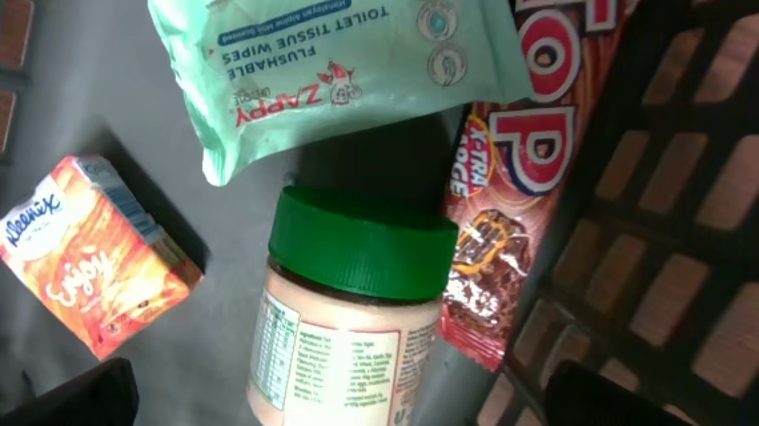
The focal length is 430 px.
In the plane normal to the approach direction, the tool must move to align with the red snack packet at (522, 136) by 0.07 metres right and 0.03 metres up.
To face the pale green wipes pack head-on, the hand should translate 0.01 metres left and 0.06 metres up.
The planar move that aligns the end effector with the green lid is 0.01 metres right and 0.01 metres up.
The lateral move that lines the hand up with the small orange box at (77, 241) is 0.10 metres left.
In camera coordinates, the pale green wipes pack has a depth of 0.15 metres.
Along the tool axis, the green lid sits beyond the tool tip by 0.04 metres.
